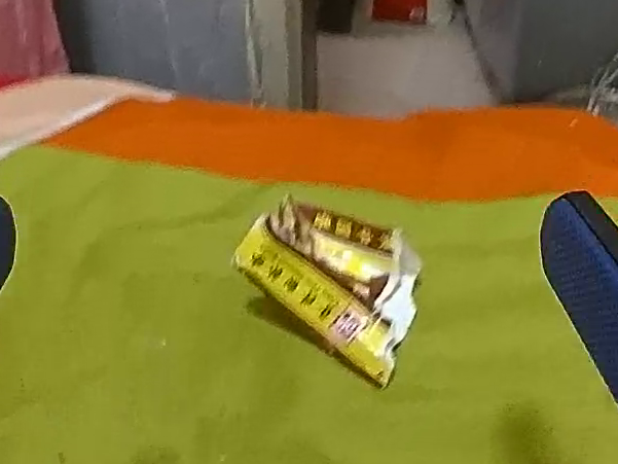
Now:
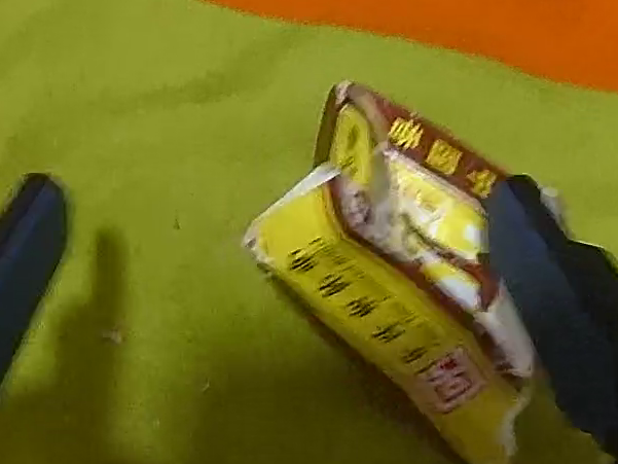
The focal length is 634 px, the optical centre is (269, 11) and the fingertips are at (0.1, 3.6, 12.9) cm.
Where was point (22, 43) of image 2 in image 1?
[90, 198]
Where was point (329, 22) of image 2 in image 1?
[281, 179]
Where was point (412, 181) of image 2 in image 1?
[327, 244]
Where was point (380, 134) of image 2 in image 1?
[306, 216]
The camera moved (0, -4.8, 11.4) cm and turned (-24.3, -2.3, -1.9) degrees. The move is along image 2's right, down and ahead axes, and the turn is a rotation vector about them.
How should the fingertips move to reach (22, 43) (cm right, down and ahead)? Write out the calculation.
Match in image 1: (90, 198)
Lens distortion: too large to triangulate
Depth ≈ 17.5 cm
Right of the camera ≈ -7.2 cm
Down from the camera ≈ 1.0 cm
Offset = (right, down, depth) − fingertips = (-7.2, 1.0, 17.5) − (0.1, 3.6, 12.9) = (-7.3, -2.6, 4.6) cm
Between the fingers? no
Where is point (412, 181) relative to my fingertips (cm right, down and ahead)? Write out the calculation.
Match in image 1: (327, 244)
Lens distortion: small
Without the rotation = (327, 244) rotated by (24.3, 2.3, 1.9) degrees = (346, -32)
Parallax in y = -32 − 181 = -213 px
Pixels from centre = -32 − 11 = -43 px
Depth = (focal length × move down − pixels from centre × move ahead) / parallax = (634 × (-4.8) − (-43) × 11.4) / (-213) = (-3043.2 − (-490.2)) / (-213) = -2553 / (-213) = 12.0 cm
Right of the camera ≈ 2.8 cm
Down from the camera ≈ 3.4 cm
Offset = (right, down, depth) − fingertips = (2.8, 3.4, 12.0) − (0.1, 3.6, 12.9) = (2.7, -0.2, -0.9) cm
Between the fingers? maybe
